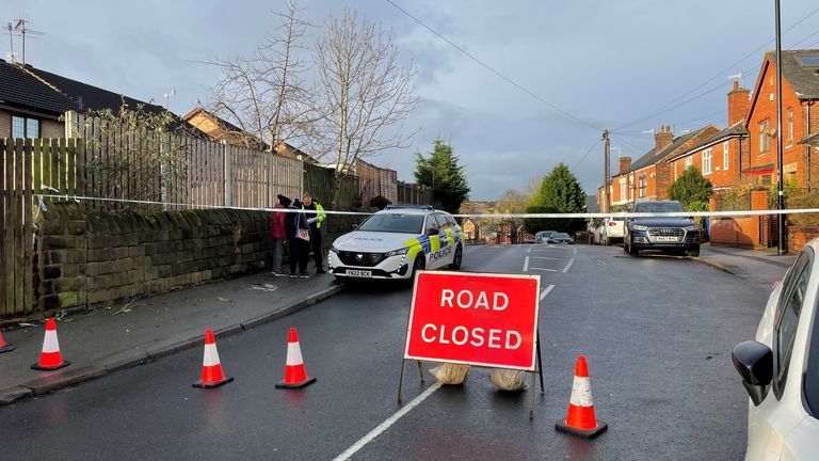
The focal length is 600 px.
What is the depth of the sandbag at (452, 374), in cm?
561.7
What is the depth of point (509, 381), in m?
5.426
